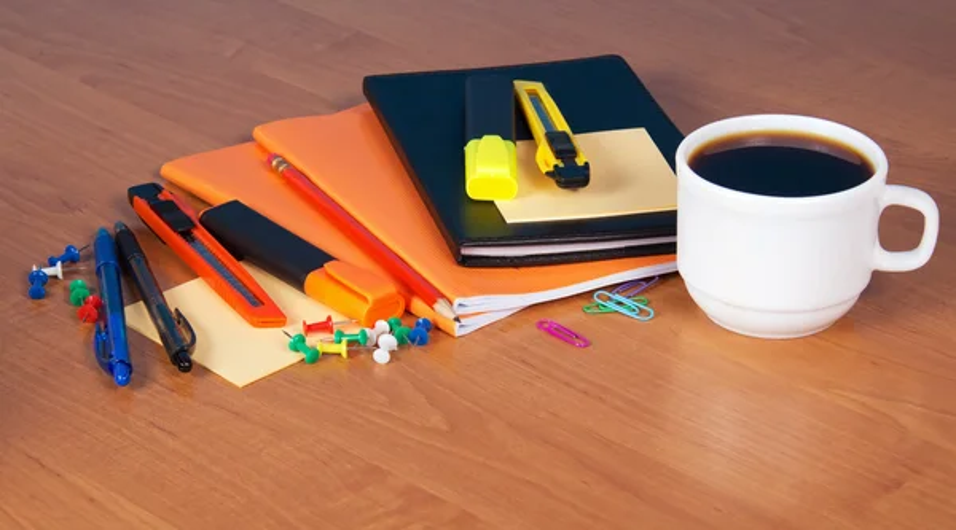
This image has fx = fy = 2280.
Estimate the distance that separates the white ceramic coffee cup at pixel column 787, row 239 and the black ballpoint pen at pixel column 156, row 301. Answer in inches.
10.8
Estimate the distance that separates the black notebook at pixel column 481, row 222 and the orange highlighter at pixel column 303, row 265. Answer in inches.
3.2
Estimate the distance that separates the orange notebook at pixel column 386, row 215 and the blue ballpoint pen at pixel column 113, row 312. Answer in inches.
5.4
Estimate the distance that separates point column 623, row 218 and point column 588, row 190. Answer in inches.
1.1
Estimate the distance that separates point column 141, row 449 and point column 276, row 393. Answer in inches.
2.5
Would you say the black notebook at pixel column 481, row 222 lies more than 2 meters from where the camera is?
no
